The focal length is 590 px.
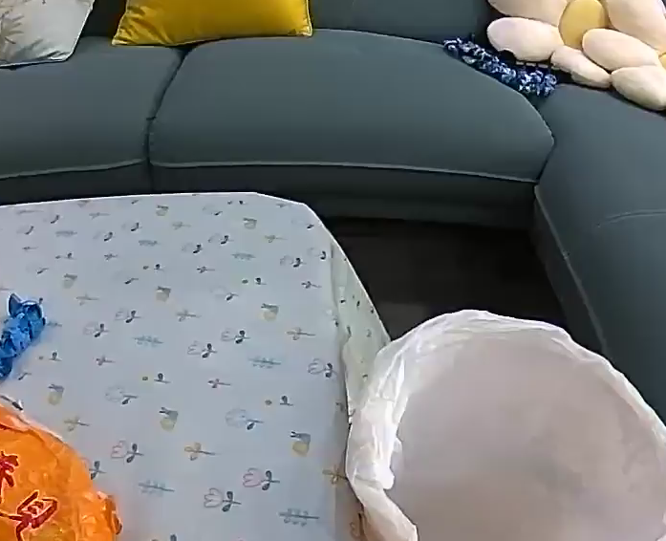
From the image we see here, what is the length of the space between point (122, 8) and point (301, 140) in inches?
26.12

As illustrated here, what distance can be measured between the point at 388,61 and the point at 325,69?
136 mm

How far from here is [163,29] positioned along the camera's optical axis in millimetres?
1203

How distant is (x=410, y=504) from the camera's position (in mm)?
544

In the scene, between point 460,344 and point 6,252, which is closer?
point 460,344

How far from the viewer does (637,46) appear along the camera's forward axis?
4.088ft

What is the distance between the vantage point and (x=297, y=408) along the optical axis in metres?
0.424

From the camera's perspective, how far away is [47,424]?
393 millimetres

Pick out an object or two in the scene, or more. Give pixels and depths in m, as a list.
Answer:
- tablecloth [224, 534]: 0.340 m

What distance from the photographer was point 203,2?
1180 mm

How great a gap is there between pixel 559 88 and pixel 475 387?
93.7cm

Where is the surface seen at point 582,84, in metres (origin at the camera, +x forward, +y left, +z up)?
(1.234, -0.554, 0.452)

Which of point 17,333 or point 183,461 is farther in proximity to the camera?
point 17,333

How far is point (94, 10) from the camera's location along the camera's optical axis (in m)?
1.245

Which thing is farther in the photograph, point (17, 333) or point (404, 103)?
point (404, 103)

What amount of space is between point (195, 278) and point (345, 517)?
0.875 ft

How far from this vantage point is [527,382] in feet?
1.601

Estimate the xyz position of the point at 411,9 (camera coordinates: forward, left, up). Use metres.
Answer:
(1.349, -0.183, 0.650)
